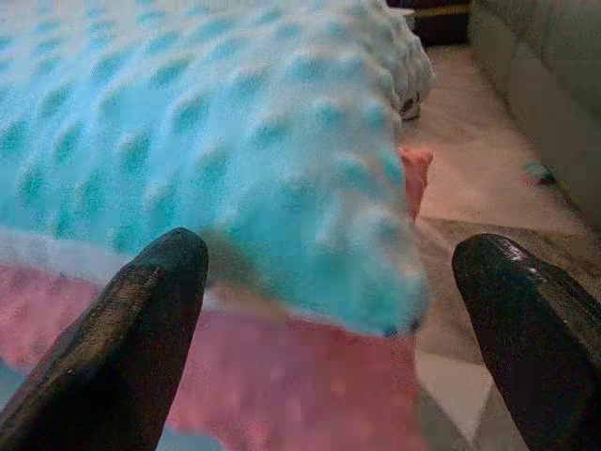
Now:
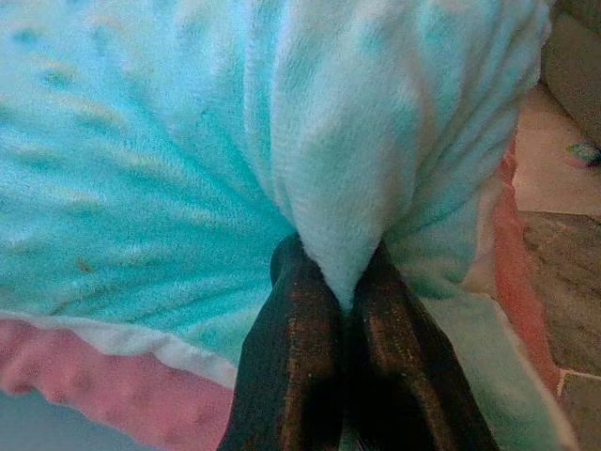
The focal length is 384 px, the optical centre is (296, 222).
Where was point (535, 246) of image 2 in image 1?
hidden
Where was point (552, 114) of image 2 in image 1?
[510, 133]
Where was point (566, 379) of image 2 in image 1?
hidden
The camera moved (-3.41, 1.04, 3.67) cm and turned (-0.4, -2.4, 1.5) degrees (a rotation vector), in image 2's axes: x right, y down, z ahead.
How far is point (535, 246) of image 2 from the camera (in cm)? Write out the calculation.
Same point in image 1: hidden, so can't triangulate
Depth by eye ≈ 67.3 cm
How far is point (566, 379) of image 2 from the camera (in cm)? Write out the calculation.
Same point in image 1: hidden, so can't triangulate
Depth by eye ≈ 48.7 cm
